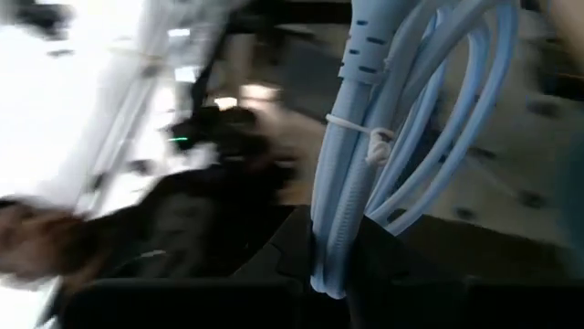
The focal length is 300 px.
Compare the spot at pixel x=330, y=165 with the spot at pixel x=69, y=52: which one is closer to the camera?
spot at pixel x=330, y=165
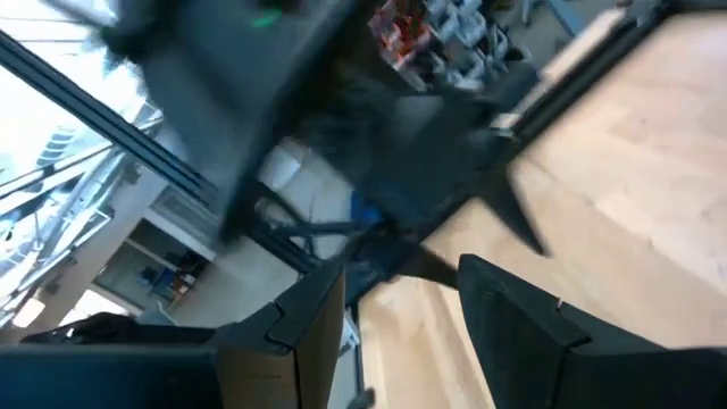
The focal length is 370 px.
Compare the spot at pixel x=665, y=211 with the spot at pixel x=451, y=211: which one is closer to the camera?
spot at pixel x=665, y=211
